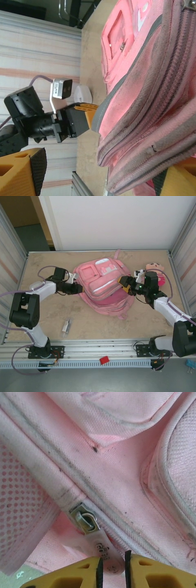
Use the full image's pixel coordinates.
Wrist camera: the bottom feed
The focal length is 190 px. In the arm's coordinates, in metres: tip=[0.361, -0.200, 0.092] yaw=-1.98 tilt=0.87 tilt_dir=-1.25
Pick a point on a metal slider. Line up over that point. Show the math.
Metal slider: at (83, 518)
Going straight down, the gripper lands at: (112, 562)
Gap right in the picture ~ -0.016 m
Gap up in the picture ~ 0.022 m
Picture right, in the arm's axes = (cos(yaw), sin(yaw)) = (cos(-1.98), sin(-1.98)) = (-0.398, -0.917)
Picture up, in the arm's axes = (-sin(yaw), cos(yaw)) = (0.917, -0.398)
Move = gap right * picture right + gap up * picture up = -0.016 * (-0.398, -0.917) + 0.022 * (0.917, -0.398) = (0.027, 0.006) m
New position = tip + move = (0.361, -0.200) + (0.027, 0.006) = (0.388, -0.194) m
Distance to move = sqrt(0.027**2 + 0.006**2) = 0.028 m
Lined up before the move (within 0.02 m)? 0.028 >= 0.02, so no
